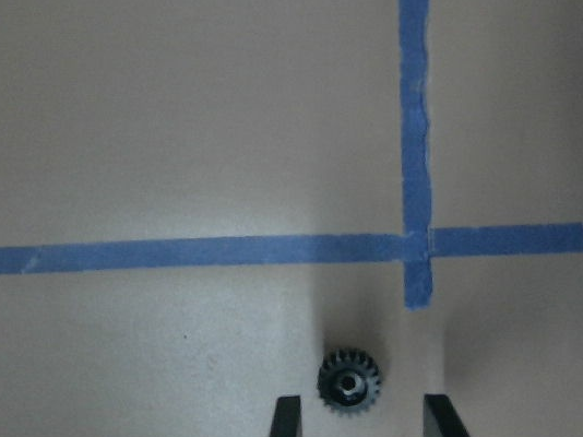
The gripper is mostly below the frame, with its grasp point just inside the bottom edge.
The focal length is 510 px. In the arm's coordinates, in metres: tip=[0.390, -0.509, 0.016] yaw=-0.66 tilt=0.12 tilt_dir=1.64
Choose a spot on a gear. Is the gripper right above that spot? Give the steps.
Gear: at (349, 374)
Spot straight below the gripper: (362, 408)
Error right in the picture ≈ -0.004 m
Error up in the picture ≈ 0.012 m
Picture right, in the arm's axes = (cos(yaw), sin(yaw)) = (cos(-0.66), sin(-0.66)) = (0.790, -0.613)
Picture up, in the arm's axes = (-sin(yaw), cos(yaw)) = (0.613, 0.790)
Move = error right × picture right + error up × picture up = -0.004 × (0.790, -0.613) + 0.012 × (0.613, 0.790) = (0.004, 0.012) m
Goal = tip + move = (0.390, -0.509) + (0.004, 0.012) = (0.394, -0.497) m
Length of the move = √(0.004² + 0.012²) = 0.013 m
Lined up (within 0.02 m)? 0.013 < 0.02, so yes
